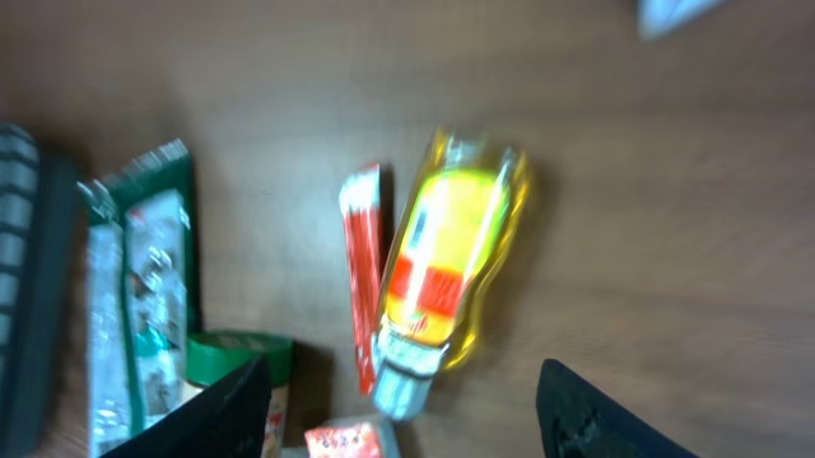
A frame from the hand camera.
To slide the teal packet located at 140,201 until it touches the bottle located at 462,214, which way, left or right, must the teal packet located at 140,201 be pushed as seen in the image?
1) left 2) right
2)
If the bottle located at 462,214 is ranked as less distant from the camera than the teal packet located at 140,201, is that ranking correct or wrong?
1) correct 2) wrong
1)
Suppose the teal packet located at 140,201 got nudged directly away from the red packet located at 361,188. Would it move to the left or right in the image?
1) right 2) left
2)
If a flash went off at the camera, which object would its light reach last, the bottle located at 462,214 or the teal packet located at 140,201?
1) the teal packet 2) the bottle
1)
